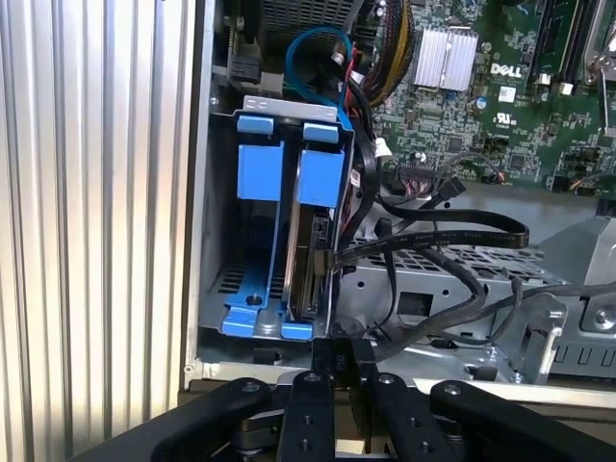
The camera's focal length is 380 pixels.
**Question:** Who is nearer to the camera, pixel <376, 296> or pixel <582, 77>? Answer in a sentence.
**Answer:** Out of pixel <376, 296> and pixel <582, 77>, closest to the camera is pixel <376, 296>.

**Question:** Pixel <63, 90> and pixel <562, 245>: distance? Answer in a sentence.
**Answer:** The distance of pixel <63, 90> from pixel <562, 245> is about 42.0 centimeters.

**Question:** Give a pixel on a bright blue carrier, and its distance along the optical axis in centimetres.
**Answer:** <318, 177>, 18.5 centimeters

